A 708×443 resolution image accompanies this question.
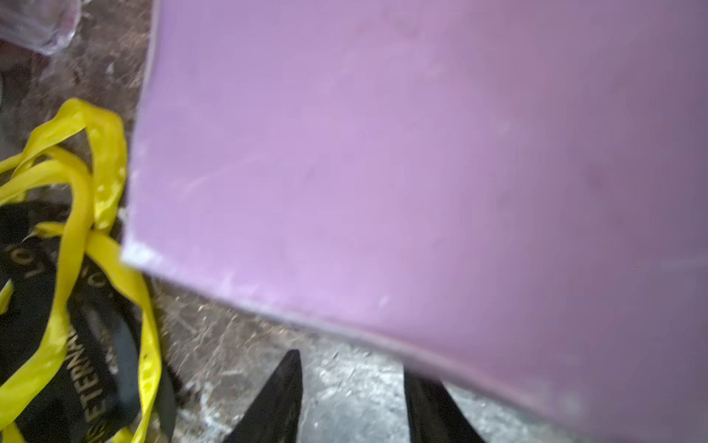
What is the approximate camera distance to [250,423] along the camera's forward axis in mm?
61

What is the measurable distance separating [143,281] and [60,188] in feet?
0.40

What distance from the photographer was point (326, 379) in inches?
5.13

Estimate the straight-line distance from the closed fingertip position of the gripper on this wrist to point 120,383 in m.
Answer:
0.20

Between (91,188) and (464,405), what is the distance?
258 millimetres

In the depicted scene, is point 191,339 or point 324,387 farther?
point 191,339

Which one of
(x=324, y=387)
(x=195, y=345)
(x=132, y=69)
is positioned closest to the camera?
(x=324, y=387)

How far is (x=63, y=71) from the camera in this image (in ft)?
0.67

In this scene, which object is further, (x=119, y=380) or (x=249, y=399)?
(x=119, y=380)

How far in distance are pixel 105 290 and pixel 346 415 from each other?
0.18m

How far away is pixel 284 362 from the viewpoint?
8.4cm

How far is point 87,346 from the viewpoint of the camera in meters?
0.18

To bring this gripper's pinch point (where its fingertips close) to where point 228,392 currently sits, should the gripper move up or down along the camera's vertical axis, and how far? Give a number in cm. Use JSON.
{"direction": "down", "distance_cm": 4.6}

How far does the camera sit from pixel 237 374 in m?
0.15

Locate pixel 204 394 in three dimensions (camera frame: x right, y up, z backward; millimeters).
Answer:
(-93, -102, -155)

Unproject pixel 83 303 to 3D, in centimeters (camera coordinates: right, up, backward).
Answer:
(-18.3, -5.3, -16.8)

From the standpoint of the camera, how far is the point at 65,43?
20.1 cm

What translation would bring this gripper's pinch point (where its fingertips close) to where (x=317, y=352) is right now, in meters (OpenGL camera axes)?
(-0.019, -0.015, -0.037)

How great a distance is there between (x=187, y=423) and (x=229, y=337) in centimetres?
6.5

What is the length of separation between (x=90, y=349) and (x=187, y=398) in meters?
0.09

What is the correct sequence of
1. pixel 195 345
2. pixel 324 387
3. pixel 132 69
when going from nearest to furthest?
pixel 324 387
pixel 195 345
pixel 132 69

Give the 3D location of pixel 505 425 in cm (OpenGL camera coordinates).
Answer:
(6.5, -8.2, -10.5)

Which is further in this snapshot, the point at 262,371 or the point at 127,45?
the point at 127,45

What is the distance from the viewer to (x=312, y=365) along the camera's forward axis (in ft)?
0.44

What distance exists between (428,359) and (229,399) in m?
0.16

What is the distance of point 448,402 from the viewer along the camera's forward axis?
6.7 cm
